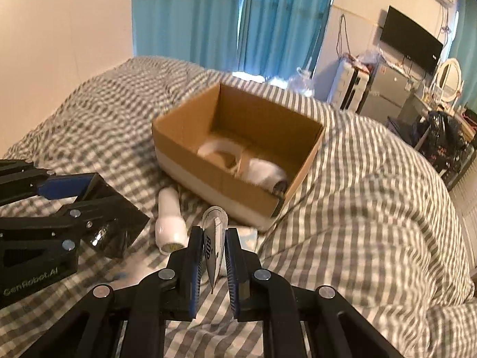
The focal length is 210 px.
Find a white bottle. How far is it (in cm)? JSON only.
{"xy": [171, 223], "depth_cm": 27.1}
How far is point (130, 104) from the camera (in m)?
0.440
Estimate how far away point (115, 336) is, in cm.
4.9
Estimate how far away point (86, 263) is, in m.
0.203
